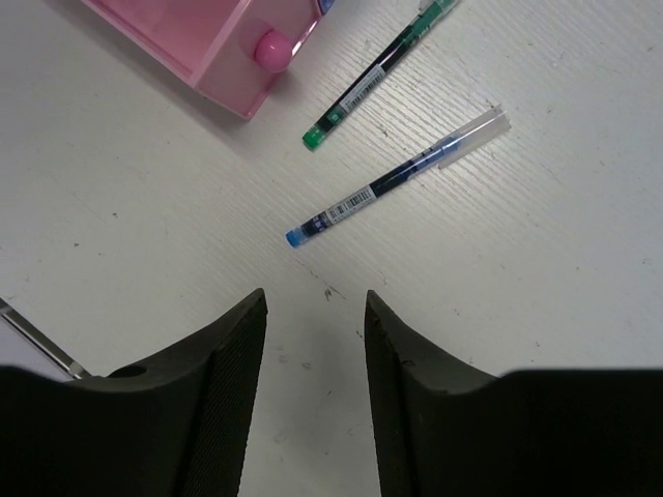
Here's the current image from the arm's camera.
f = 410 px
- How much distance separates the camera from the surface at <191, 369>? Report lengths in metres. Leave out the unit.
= 0.079
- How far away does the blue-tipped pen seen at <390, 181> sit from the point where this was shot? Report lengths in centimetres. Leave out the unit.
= 23.1
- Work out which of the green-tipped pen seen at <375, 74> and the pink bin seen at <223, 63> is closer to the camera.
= pink bin
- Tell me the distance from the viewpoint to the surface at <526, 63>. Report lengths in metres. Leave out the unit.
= 0.221
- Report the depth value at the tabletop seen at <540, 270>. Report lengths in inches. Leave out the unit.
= 9.2
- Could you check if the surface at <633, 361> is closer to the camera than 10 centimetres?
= Nope
